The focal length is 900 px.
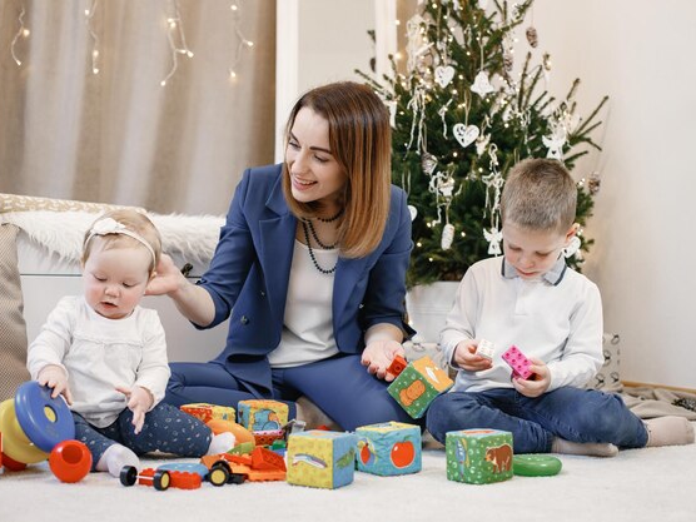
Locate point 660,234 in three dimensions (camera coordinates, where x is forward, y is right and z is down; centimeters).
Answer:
(322, 112, -9)

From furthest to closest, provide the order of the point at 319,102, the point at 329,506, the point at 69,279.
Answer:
the point at 69,279, the point at 319,102, the point at 329,506

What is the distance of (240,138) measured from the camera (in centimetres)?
368

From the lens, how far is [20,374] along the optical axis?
2.09m

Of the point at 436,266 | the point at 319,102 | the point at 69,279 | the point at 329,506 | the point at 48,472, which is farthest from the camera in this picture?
the point at 436,266

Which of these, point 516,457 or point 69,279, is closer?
point 516,457

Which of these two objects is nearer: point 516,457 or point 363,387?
point 516,457

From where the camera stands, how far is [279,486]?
4.96 feet

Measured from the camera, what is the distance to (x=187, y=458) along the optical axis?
5.90ft

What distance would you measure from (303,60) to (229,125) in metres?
0.40

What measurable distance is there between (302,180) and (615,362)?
4.80ft

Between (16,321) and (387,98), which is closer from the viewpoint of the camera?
(16,321)

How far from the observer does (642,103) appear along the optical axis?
10.9 ft

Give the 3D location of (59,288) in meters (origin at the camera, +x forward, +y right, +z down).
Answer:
(2.35, -0.75, 0.07)

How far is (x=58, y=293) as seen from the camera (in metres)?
2.35

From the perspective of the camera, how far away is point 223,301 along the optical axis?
208 cm

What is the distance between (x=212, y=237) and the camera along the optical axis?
104 inches

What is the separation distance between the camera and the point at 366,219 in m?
2.07

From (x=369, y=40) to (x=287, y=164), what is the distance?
6.14 ft

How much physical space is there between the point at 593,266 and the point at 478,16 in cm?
110

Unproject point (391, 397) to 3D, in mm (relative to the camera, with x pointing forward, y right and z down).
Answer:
(2005, 96, 304)

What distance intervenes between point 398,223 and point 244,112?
168cm

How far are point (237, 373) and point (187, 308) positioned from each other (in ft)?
0.76
